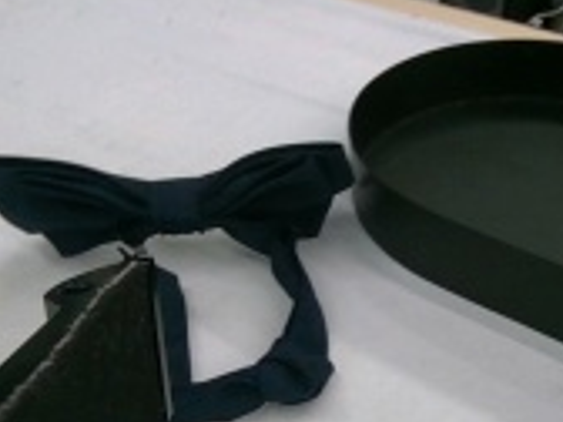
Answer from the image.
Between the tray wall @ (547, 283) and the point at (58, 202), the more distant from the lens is the point at (58, 202).
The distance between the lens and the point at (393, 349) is 0.225 meters.
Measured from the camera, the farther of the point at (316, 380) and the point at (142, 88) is the point at (142, 88).
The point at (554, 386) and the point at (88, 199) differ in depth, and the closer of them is the point at (554, 386).
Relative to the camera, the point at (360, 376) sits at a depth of 0.218 meters.
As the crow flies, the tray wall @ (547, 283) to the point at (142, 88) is 0.248 meters.
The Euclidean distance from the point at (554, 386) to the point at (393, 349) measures 0.051 meters.
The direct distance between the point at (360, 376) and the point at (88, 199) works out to 0.105 meters.
